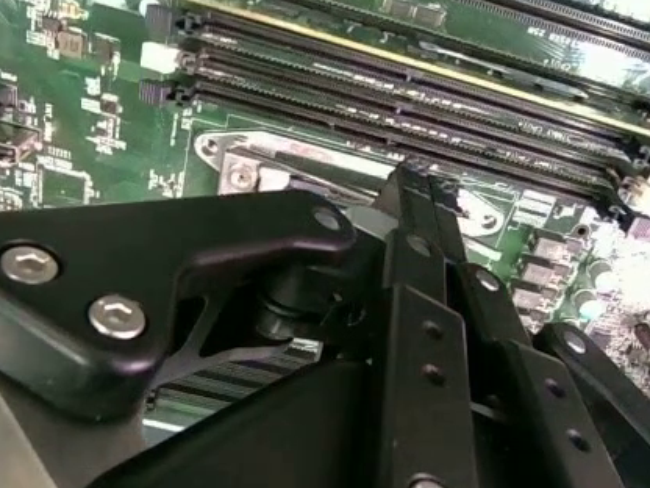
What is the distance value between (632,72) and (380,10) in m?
0.08

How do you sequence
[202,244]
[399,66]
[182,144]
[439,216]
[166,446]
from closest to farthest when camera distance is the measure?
1. [166,446]
2. [202,244]
3. [439,216]
4. [399,66]
5. [182,144]

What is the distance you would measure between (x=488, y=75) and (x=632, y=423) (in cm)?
11.4

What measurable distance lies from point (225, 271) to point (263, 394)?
0.02m

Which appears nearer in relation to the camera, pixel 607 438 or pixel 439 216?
pixel 607 438

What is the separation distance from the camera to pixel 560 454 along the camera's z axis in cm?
7.6

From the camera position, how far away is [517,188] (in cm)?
19.8

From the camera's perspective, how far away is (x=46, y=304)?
0.07 meters

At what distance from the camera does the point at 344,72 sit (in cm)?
18.2

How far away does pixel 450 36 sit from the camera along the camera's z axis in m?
0.18

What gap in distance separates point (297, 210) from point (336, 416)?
0.04m

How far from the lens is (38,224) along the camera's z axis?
3.19 inches

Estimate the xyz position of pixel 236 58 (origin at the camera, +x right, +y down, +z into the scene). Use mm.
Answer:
(-25, -53, 181)

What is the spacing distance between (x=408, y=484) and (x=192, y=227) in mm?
50

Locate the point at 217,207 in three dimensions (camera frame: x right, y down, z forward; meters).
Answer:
(-0.017, -0.006, 0.101)

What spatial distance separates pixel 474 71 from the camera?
0.589 feet

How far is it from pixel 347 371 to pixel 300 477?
21 mm

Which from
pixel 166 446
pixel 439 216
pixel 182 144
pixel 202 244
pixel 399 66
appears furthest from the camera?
pixel 182 144

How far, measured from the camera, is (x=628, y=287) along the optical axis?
0.21 m

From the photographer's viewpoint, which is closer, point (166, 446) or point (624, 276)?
point (166, 446)

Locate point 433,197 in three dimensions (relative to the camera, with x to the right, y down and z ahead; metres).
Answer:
(0.026, -0.011, 0.148)

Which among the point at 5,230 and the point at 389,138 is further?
the point at 389,138

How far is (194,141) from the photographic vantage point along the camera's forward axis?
0.654 ft
